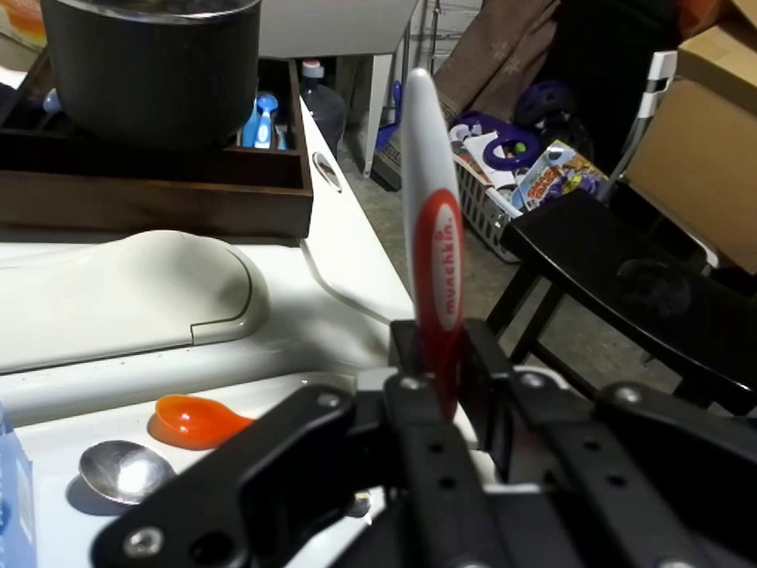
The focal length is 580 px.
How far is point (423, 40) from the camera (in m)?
2.46
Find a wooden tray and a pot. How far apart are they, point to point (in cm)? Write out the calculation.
Wooden tray: at (143, 196), depth ≈ 51.1 cm
Pot: at (149, 70), depth ≈ 47.2 cm
Difference across the image ≈ 9.8 cm
Depth difference = 51.1 - 47.2 = 3.9 cm
Straight-line distance = sqrt(difference across the image^2 + depth difference^2) = sqrt(9.8^2 + 3.9^2) = 10.5 cm
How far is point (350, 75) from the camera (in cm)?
234.8
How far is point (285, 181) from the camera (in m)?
0.58
